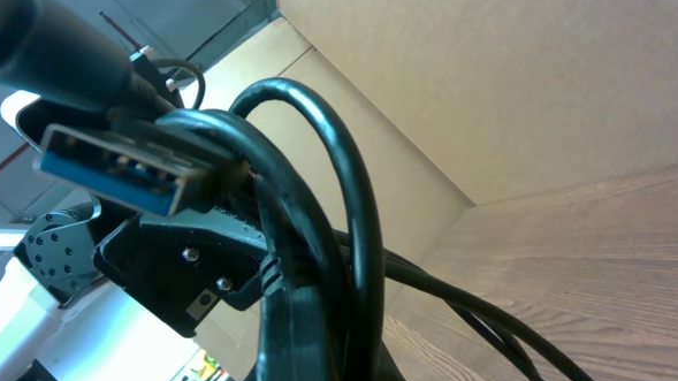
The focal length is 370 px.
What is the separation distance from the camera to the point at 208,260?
0.169 m

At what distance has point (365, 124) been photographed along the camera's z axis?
3.489 ft

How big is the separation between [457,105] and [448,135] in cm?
11.5

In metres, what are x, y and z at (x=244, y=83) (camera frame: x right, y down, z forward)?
(-0.264, -0.300, 1.040)

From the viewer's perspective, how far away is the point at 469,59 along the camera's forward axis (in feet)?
2.047

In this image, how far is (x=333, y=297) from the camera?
0.083 m

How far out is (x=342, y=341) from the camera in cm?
8.0

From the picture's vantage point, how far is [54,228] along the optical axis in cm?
25.5

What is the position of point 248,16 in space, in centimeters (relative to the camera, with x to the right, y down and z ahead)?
(-79.8, -152.8, 324.1)

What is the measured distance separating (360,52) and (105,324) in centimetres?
373.5

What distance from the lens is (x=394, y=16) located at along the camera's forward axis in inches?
26.54

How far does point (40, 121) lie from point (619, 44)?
554 mm

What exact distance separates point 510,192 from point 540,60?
1.240 feet

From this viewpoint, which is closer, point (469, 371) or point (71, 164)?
point (71, 164)

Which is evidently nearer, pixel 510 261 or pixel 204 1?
pixel 510 261

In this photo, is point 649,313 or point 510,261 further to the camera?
point 510,261

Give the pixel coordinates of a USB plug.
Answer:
(123, 169)

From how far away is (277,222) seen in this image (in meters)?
0.091
